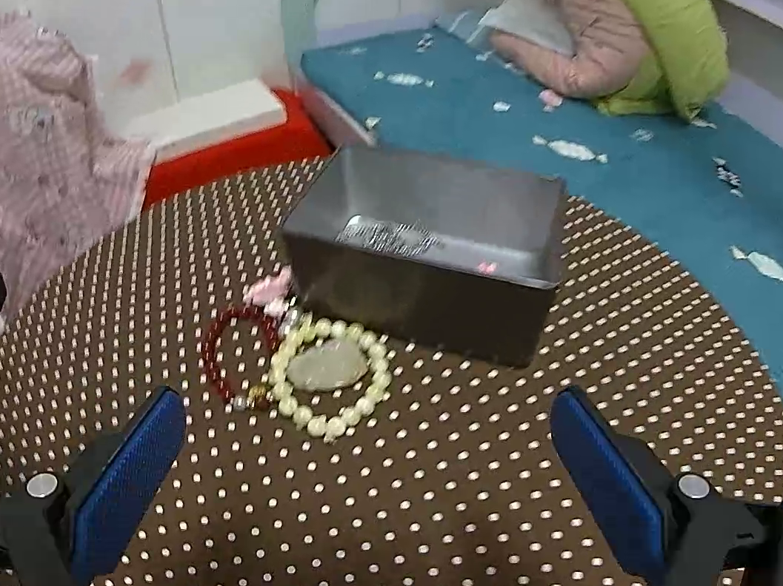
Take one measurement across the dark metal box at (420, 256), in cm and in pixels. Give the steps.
True size ≈ 11.4 cm
Edge pixels: (404, 338), (441, 156)
Size in the image = √((441 - 404)² + (338 - 156)²) = 186 px
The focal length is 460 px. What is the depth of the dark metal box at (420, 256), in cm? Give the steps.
Distance from the camera = focal length · true size / size in the image = 460 · 11.4 / 186 = 28.2 cm
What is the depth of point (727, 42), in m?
1.007
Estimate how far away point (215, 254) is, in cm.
32.1
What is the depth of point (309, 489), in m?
0.199
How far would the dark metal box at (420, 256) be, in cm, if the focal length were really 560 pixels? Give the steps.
Distance from the camera = focal length · true size / size in the image = 560 · 11.4 / 186 = 34.3 cm
